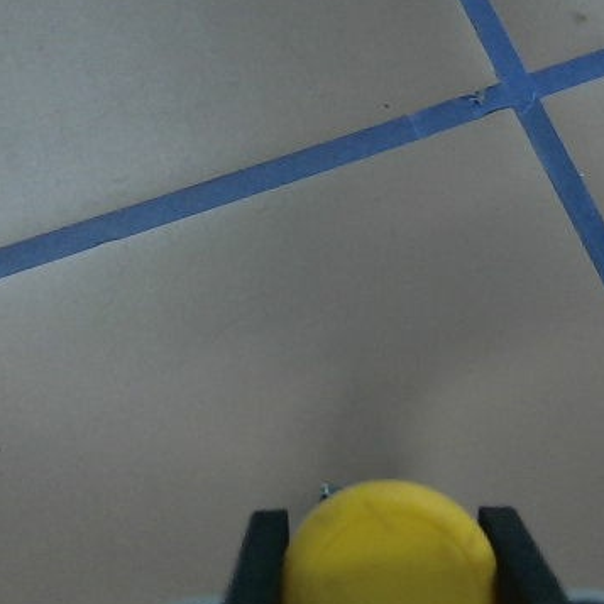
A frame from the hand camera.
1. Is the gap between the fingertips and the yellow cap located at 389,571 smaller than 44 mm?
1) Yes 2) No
1
